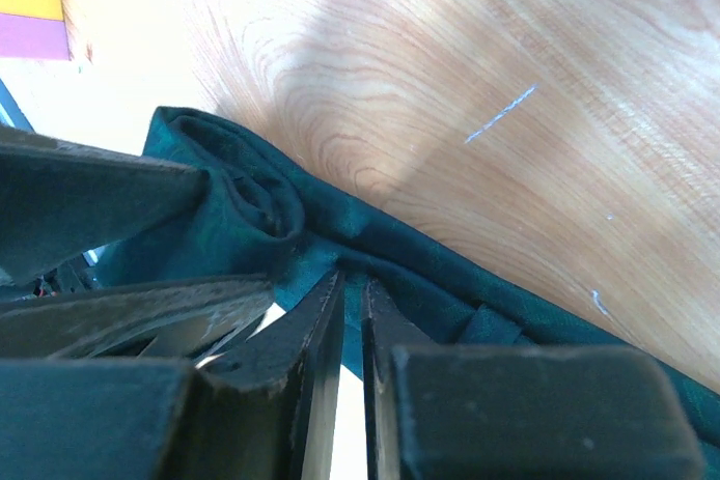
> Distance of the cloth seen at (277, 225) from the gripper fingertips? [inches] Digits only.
1.3
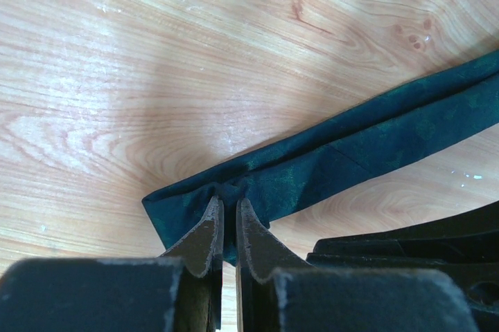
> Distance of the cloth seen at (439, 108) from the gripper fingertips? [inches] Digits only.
5.3
